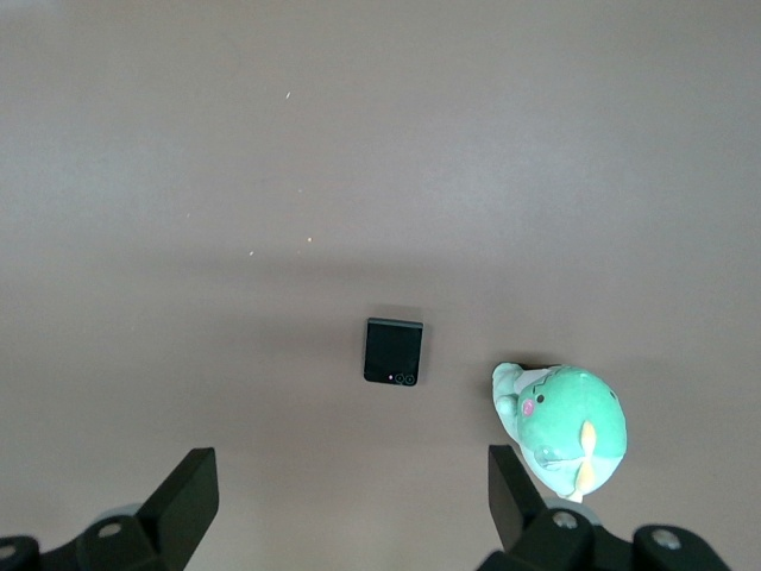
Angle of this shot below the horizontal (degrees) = 80
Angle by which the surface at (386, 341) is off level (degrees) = 1
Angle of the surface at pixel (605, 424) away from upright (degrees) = 58
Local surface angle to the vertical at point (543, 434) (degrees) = 48
